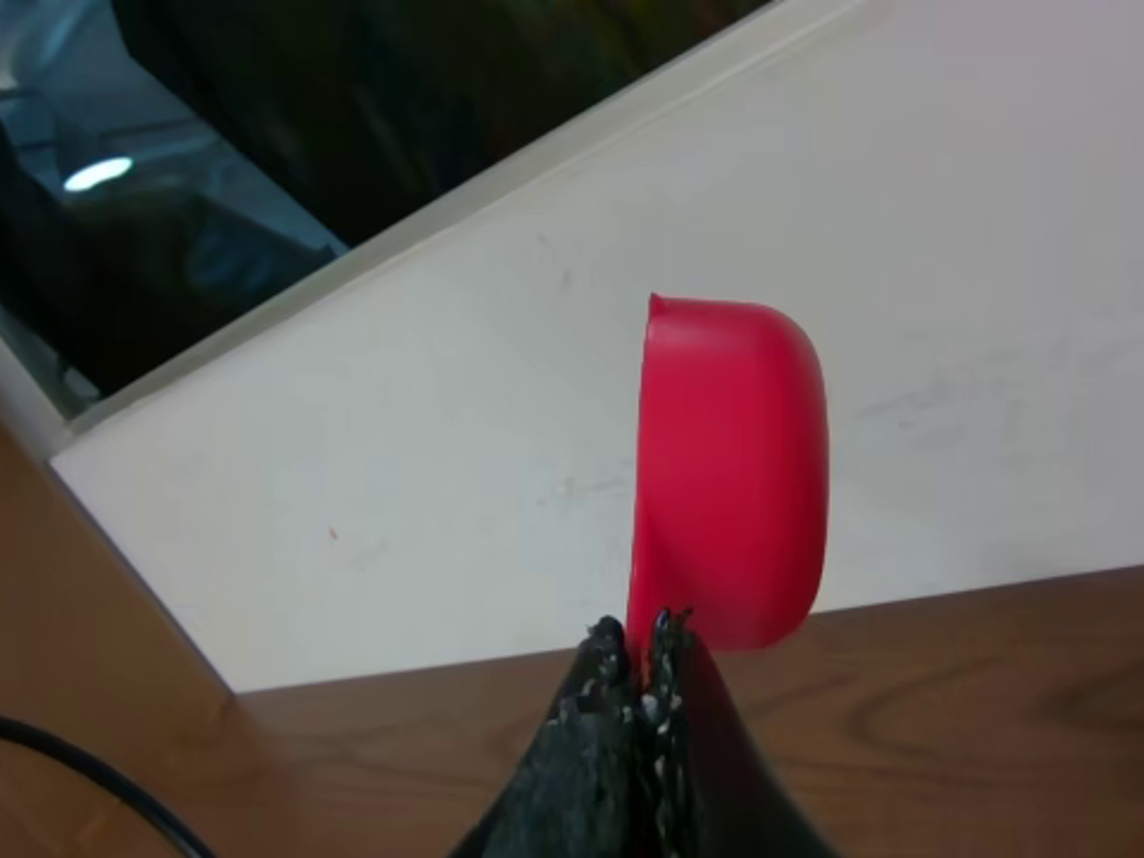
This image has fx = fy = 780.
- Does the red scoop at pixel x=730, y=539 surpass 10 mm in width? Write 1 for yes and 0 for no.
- 1
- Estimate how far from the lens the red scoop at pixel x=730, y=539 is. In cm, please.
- around 10.5 cm
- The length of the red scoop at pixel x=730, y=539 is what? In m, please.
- around 0.050 m
